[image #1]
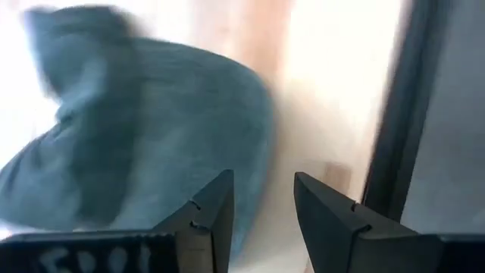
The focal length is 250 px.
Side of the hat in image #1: left.
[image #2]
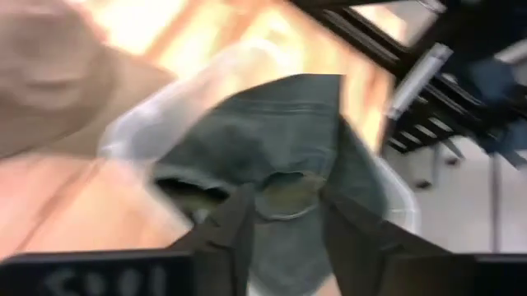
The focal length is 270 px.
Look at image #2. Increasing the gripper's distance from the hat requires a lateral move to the right.
